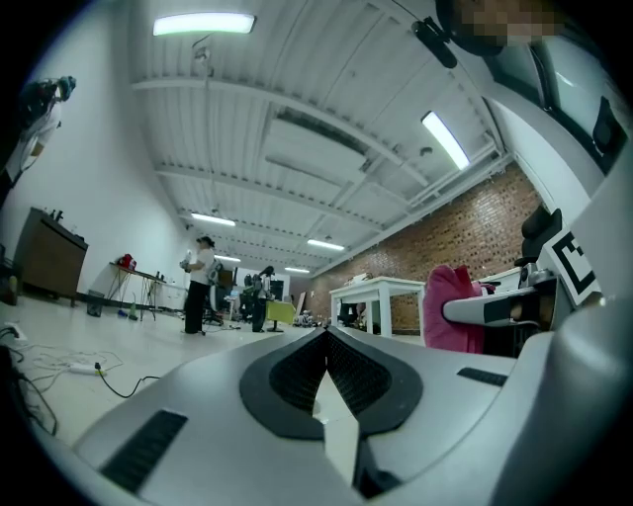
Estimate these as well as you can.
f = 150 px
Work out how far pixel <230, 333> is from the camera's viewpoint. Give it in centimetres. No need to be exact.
237
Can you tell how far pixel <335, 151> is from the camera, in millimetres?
1879
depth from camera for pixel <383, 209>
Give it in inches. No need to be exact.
137
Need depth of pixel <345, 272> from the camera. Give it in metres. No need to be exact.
5.30
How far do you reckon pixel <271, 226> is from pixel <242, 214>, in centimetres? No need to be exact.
91
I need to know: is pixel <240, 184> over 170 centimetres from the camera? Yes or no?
Yes
